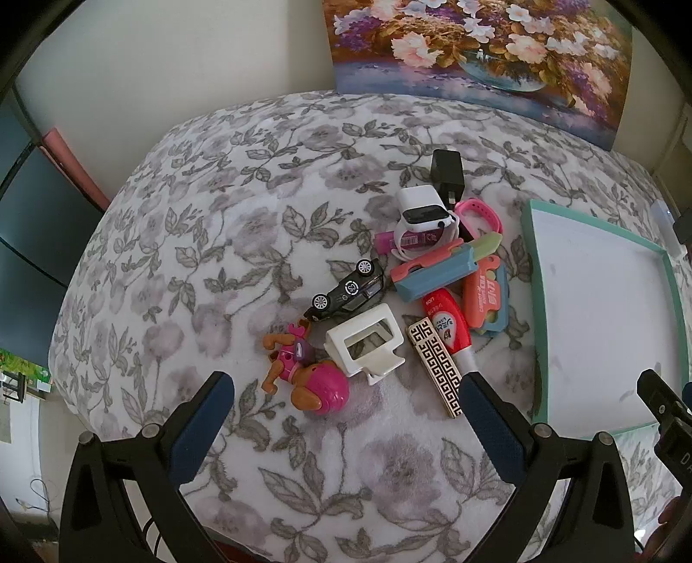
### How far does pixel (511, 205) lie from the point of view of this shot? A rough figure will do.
The depth is 25 cm.

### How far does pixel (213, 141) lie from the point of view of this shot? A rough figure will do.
The depth is 41 cm.

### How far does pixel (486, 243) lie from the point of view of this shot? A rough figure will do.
The depth is 19 cm.

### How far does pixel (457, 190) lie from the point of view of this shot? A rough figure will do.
The depth is 24 cm.

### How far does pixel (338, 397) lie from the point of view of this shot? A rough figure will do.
The depth is 18 cm.

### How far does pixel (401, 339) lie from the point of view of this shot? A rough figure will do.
The depth is 20 cm.

